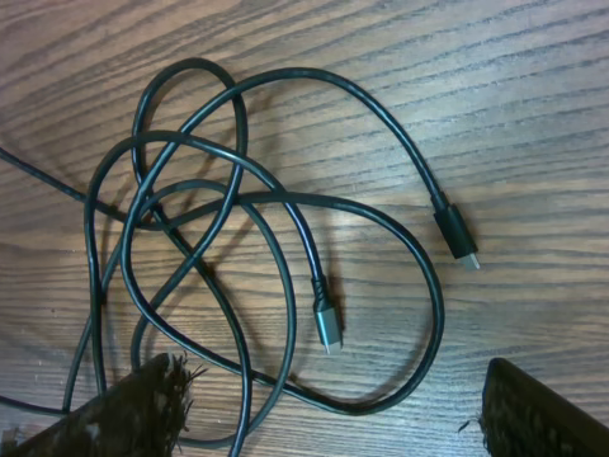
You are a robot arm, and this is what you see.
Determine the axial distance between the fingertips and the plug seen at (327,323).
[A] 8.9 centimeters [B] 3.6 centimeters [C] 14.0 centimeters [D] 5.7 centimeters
A
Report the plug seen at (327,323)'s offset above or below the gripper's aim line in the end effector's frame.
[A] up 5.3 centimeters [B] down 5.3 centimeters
B
